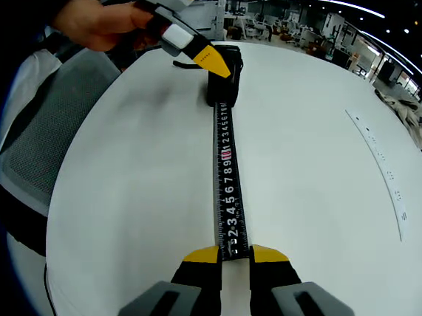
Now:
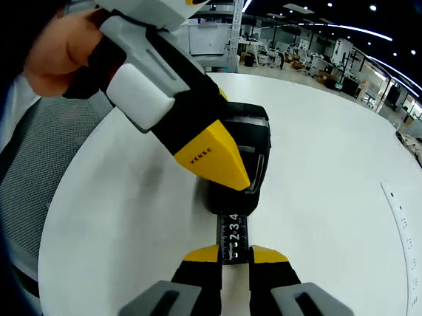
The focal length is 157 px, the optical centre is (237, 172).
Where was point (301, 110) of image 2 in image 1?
[276, 62]
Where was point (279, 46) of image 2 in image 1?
[267, 19]
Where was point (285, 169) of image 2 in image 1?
[258, 89]
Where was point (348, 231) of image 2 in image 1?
[310, 124]
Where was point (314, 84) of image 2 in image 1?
[302, 52]
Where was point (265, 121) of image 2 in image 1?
[238, 50]
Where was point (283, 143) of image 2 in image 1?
[258, 78]
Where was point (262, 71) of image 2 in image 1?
[250, 43]
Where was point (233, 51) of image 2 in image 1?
[220, 25]
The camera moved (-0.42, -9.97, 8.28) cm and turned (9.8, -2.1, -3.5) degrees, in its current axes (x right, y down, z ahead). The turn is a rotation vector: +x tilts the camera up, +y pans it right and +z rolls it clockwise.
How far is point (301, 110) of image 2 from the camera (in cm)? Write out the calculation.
Match in image 1: (276, 62)
Lens distortion: too large to triangulate
Depth by eye ≈ 31.7 cm
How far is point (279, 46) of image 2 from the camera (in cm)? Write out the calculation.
Match in image 1: (267, 19)
Lens distortion: too large to triangulate
Depth by eye ≈ 362.9 cm
